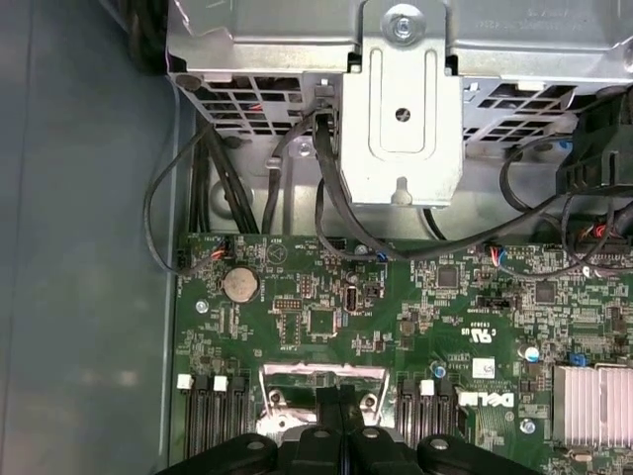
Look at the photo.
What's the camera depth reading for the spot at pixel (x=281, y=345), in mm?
about 234 mm
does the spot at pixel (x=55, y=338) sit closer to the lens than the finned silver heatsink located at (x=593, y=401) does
yes
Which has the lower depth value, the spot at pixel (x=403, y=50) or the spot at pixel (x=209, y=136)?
the spot at pixel (x=403, y=50)
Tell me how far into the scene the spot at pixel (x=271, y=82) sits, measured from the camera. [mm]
about 172 mm
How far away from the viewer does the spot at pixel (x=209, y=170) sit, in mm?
about 255 mm
